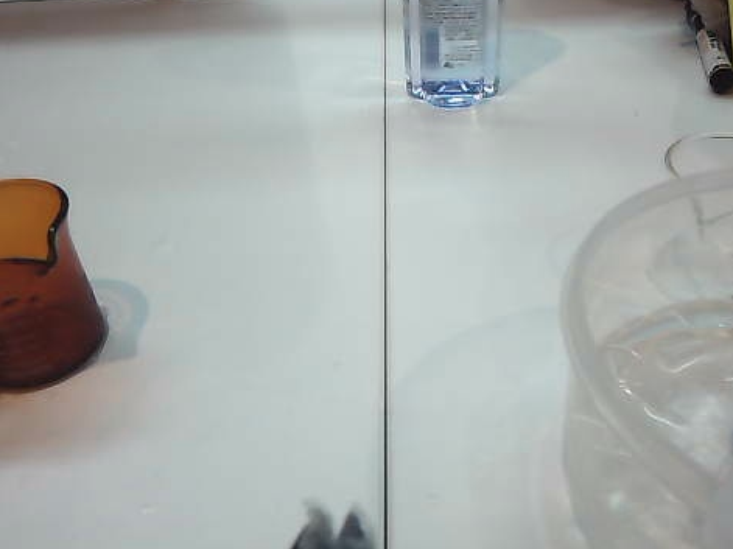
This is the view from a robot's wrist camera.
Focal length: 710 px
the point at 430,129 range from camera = 42.5 cm.
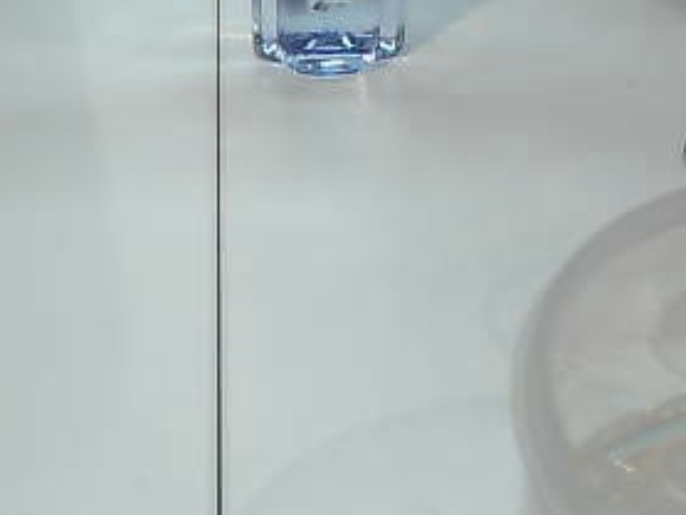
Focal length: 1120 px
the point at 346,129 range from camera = 41.8 cm.
